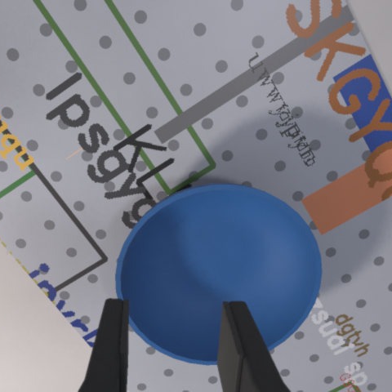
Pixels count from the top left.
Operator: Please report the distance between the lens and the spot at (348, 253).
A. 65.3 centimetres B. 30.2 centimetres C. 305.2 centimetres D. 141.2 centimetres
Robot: B. 30.2 centimetres
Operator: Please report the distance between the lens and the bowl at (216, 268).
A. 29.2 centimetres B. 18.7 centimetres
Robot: A. 29.2 centimetres
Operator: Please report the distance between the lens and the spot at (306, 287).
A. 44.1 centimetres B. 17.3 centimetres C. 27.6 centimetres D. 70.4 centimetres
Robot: C. 27.6 centimetres
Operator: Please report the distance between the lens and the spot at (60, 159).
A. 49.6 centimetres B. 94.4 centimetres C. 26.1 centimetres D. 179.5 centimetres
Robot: C. 26.1 centimetres
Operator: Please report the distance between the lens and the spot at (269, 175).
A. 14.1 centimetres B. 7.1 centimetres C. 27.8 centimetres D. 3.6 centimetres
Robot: C. 27.8 centimetres
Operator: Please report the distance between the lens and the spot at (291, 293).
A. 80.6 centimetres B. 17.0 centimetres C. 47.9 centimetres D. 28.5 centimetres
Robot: D. 28.5 centimetres
